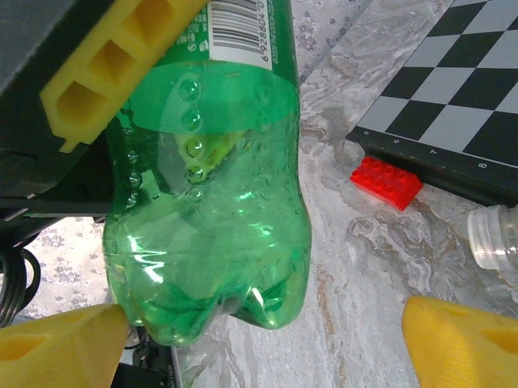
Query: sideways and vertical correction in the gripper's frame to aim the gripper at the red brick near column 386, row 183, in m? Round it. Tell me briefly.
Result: Move 0.12 m to the right and 0.04 m down.
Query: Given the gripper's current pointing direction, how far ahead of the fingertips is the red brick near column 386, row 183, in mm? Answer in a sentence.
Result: Only counting the approach direction, the red brick near column 386, row 183 is forward of the fingertip plane by 203 mm.
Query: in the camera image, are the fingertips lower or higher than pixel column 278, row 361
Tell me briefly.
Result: The fingertips are higher in the camera image.
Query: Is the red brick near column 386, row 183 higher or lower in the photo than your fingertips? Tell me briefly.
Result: In the photo, the red brick near column 386, row 183 appears higher than the fingertips.
